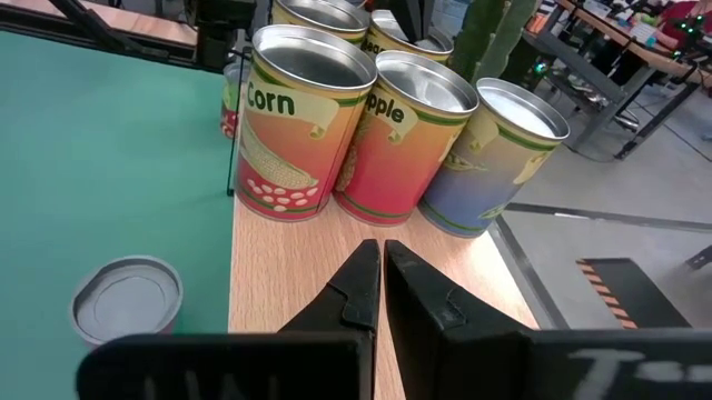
Seen from the camera, point (40, 220) lies at a depth of 13.0 inches.
The z-distance from the camera to point (427, 69) is 9.1 inches.
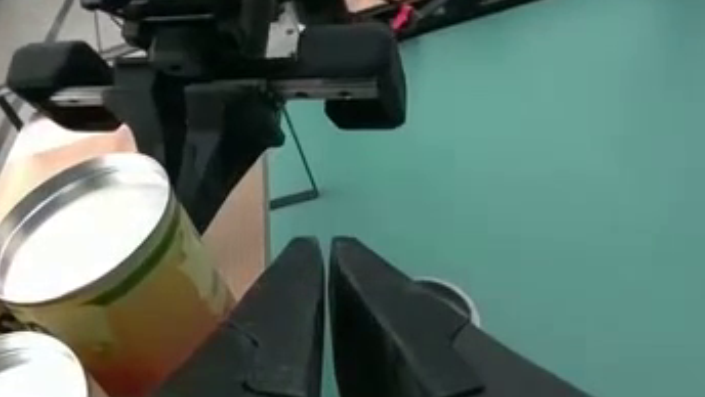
Seen from the camera, point (105, 250) lies at a depth of 7.6 inches.
The z-distance from the camera to point (443, 72) is 25.5 inches.
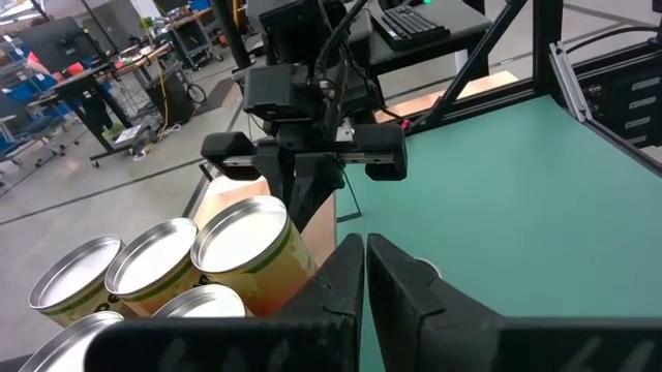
Seen from the camera, point (498, 84) lies at a depth of 29.7 inches.
The z-distance from the camera to point (452, 33) is 37.2 inches.
